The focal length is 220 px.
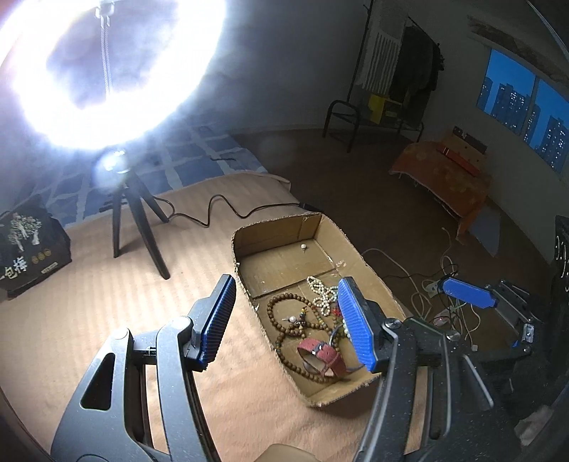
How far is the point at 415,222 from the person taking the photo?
1.113 meters

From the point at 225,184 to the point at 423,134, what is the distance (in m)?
2.854

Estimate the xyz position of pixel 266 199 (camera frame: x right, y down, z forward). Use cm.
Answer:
(-4.2, -5.5, 49.2)

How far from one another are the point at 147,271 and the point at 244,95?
1.482 meters

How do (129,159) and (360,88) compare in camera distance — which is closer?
(129,159)

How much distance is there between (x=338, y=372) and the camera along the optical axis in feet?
0.660

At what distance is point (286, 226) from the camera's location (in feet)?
1.190

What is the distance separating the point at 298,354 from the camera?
0.823 ft

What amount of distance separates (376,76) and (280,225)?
180.5cm

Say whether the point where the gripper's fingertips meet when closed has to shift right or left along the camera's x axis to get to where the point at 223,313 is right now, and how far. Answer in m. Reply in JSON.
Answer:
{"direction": "left", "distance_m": 0.028}

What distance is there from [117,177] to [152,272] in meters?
0.166

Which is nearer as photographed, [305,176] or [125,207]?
[125,207]

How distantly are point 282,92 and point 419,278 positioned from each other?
1.580 m

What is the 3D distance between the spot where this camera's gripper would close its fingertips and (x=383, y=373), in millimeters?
83

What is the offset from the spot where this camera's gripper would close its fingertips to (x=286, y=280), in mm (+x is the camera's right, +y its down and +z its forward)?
(3, 53, 201)

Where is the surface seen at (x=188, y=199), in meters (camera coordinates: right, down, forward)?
(-0.214, -0.055, 0.450)

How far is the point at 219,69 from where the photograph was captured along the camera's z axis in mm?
1150

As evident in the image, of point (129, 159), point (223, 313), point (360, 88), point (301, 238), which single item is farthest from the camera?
point (360, 88)

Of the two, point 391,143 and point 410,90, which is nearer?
point 410,90

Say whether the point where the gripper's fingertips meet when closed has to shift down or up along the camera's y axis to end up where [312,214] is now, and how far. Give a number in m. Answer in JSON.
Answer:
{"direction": "up", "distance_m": 0.051}

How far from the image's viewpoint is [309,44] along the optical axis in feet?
4.252

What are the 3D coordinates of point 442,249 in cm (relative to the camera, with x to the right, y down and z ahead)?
(86.4, 13.9, 97.2)

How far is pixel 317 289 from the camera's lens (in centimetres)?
33.3

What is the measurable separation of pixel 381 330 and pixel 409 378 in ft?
0.091

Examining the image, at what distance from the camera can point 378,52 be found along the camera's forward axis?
123.3cm

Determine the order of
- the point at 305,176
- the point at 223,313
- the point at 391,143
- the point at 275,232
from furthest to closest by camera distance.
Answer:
the point at 391,143
the point at 305,176
the point at 275,232
the point at 223,313

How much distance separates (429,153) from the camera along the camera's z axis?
1240 mm
